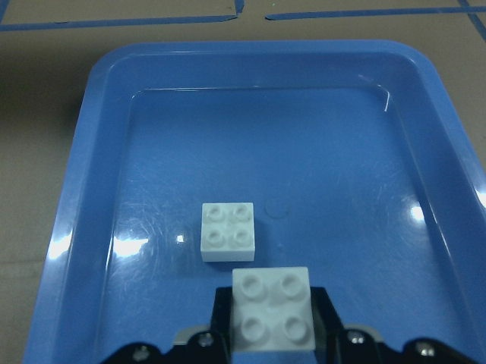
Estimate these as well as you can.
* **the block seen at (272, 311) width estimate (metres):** 0.031
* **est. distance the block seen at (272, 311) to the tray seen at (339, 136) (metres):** 0.174
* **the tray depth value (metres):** 0.274
